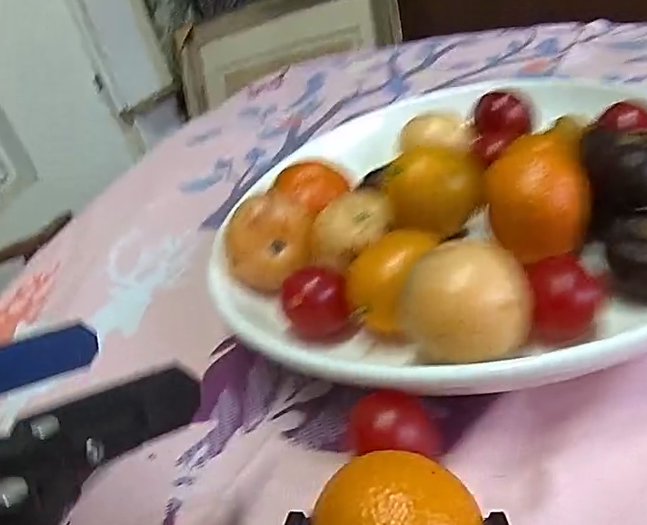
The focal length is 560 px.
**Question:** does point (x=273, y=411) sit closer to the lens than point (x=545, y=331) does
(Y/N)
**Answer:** N.

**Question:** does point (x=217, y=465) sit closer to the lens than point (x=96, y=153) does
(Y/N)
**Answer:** Y.

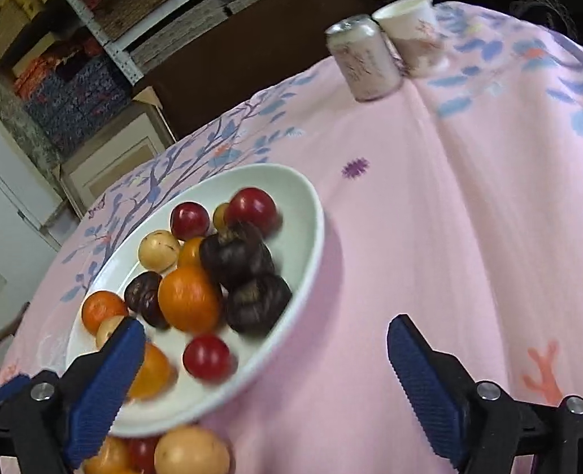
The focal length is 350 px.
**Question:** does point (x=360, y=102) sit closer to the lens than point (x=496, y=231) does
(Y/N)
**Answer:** N.

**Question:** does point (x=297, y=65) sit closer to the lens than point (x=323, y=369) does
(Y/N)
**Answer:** N.

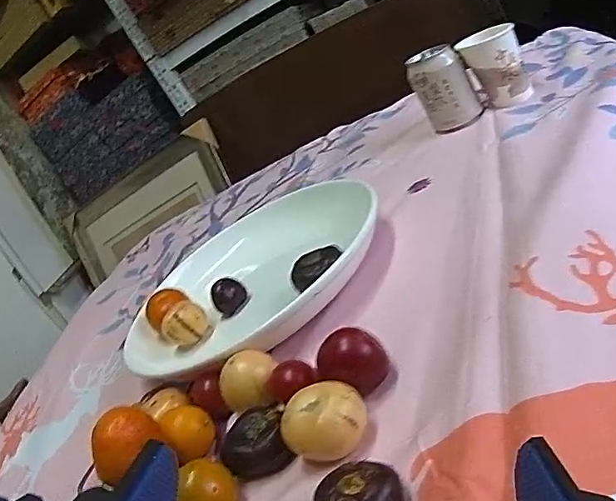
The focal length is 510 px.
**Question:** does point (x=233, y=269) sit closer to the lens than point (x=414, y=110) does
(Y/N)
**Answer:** Y.

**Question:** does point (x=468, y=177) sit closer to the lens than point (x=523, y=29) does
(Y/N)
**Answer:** Y.

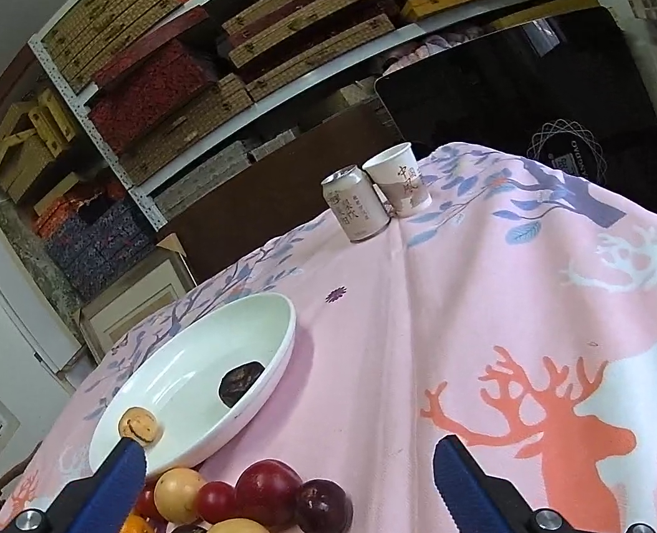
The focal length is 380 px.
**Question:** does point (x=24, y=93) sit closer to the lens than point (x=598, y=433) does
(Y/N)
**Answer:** N.

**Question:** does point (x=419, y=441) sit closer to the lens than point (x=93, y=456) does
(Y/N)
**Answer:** Y.

